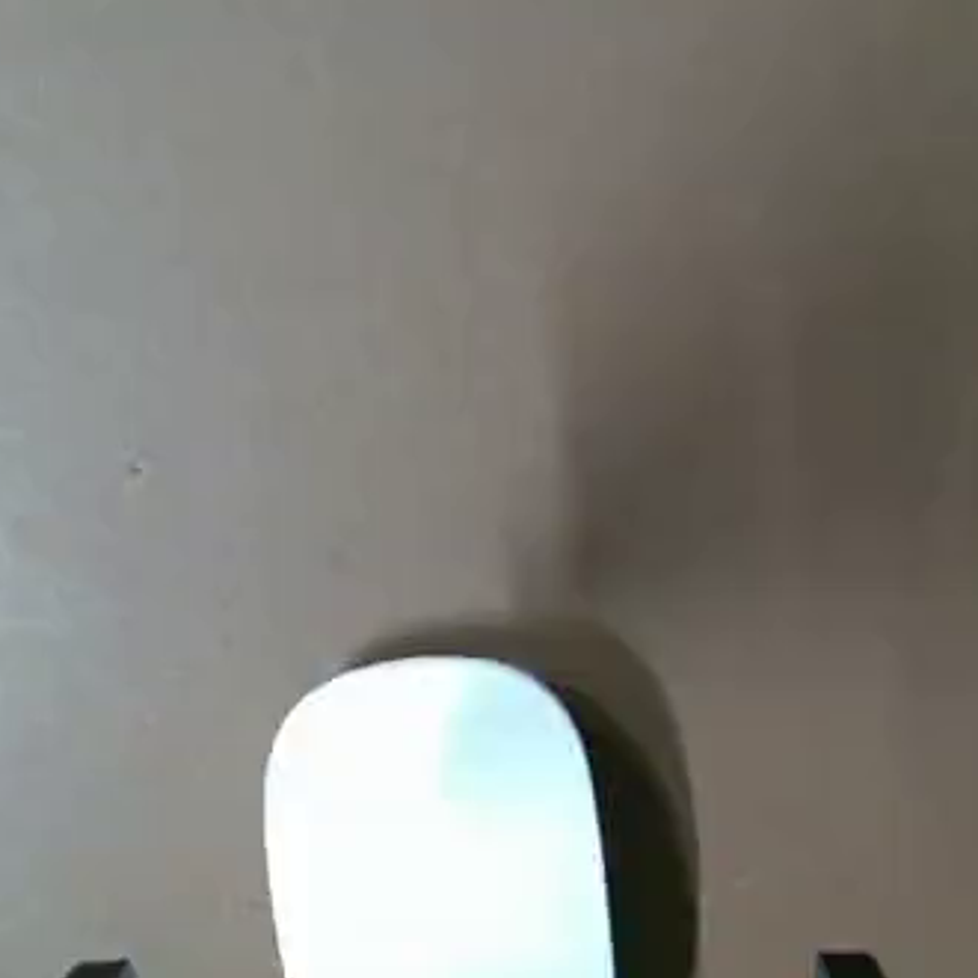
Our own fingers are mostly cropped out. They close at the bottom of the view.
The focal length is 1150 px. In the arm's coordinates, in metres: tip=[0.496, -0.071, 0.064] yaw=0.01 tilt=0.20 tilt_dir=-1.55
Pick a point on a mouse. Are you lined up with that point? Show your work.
Mouse: pixel (431, 792)
Going straight down, the gripper lands at: (499, 801)
Offset right in the image ≈ -0.011 m
Offset up in the image ≈ 0.001 m
Image right, in the arm's axes = (cos(yaw), sin(yaw)) = (cos(0.01), sin(0.01)) = (1.000, 0.010)
Image up, in the arm's axes = (-sin(yaw), cos(yaw)) = (-0.010, 1.000)
Move = offset right × image right + offset up × image up = -0.011 × (1.000, 0.010) + 0.001 × (-0.010, 1.000) = (-0.011, 0.001) m
New position = tip + move = (0.496, -0.071) + (-0.011, 0.001) = (0.485, -0.070) m
Length of the move = √((-0.011)² + 0.001²) = 0.011 m
Lined up (within 0.02 m)? 0.011 < 0.02, so yes
